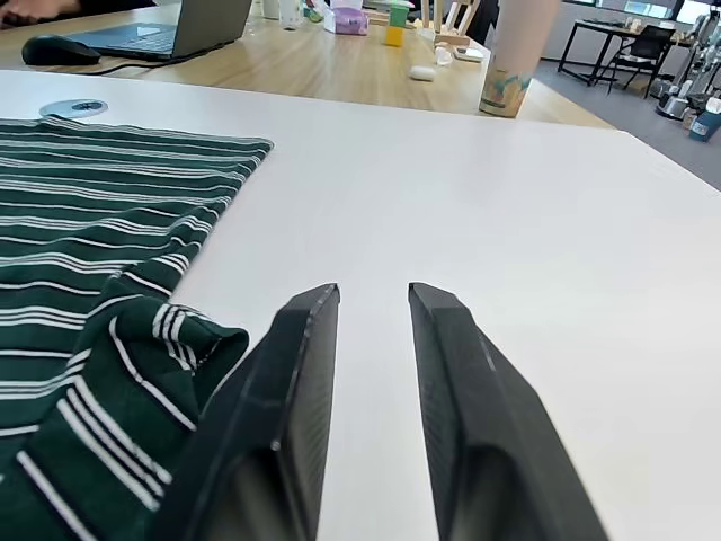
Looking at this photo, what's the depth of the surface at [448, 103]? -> 0.561 m
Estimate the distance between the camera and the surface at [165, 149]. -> 0.303 m
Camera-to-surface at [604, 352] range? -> 0.185 m
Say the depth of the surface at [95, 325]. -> 0.137 m
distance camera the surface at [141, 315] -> 0.139 m
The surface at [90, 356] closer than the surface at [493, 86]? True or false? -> true
